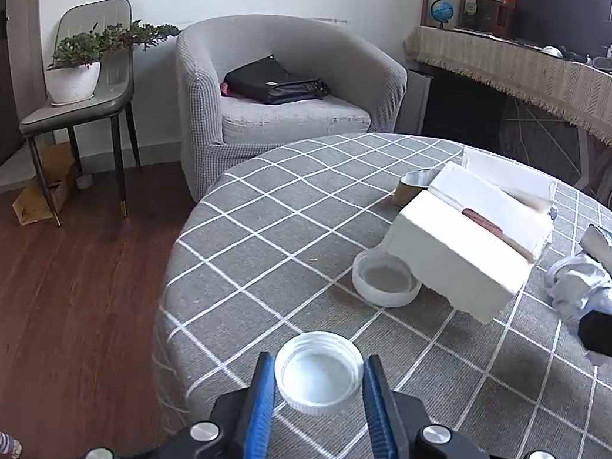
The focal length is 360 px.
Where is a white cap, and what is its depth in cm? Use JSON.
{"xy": [319, 367], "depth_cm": 12.7}
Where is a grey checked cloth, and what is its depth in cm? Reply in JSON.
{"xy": [261, 261], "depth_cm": 21.1}
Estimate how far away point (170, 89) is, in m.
1.309
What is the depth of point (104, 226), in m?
1.122
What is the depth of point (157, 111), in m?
1.357
